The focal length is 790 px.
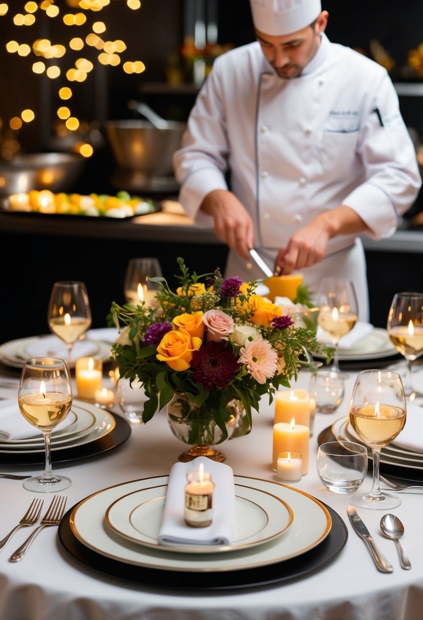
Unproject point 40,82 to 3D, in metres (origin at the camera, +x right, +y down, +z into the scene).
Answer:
(-0.83, -1.10, 3.81)

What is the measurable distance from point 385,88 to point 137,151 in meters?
1.39

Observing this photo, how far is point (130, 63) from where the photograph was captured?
4.01m

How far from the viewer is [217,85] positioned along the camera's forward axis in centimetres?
237

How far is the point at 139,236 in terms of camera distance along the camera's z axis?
2.99 metres

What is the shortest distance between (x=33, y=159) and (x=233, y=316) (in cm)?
266

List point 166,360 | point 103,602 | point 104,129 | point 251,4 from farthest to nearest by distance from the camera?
point 104,129, point 251,4, point 166,360, point 103,602

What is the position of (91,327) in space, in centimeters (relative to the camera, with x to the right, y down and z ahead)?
(-51, 7, 335)

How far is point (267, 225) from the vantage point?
7.70ft

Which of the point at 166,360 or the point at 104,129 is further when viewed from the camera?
the point at 104,129

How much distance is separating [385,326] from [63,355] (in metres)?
1.61

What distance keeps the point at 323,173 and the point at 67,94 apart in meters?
2.06

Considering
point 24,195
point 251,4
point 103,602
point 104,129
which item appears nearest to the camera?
point 103,602

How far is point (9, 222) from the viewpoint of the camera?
3.13 meters

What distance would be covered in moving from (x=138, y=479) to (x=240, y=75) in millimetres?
1579

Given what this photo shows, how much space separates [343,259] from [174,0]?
2.23 m

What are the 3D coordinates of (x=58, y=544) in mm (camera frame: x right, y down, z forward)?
(-177, 271, 912)

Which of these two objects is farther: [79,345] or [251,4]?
[251,4]

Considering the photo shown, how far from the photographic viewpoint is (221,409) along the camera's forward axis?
1096 millimetres

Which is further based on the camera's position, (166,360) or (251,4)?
(251,4)

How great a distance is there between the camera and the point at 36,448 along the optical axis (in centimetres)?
117

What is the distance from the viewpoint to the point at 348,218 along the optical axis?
2113 mm

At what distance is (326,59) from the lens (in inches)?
89.0
